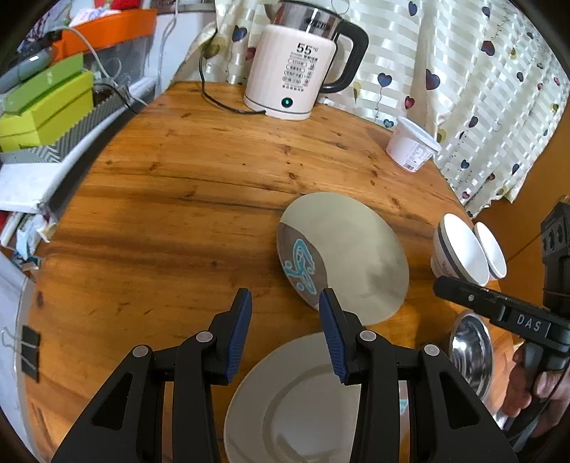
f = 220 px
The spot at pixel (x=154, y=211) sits 19.0cm from the camera.
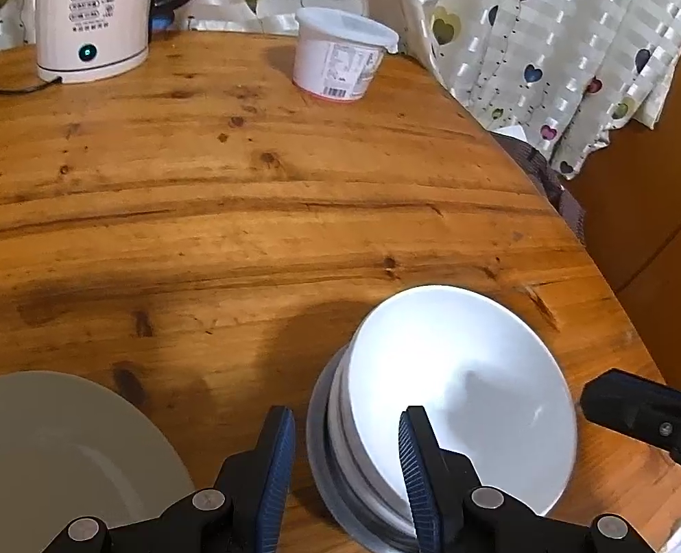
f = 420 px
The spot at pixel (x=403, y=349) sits 17.0cm from the camera.
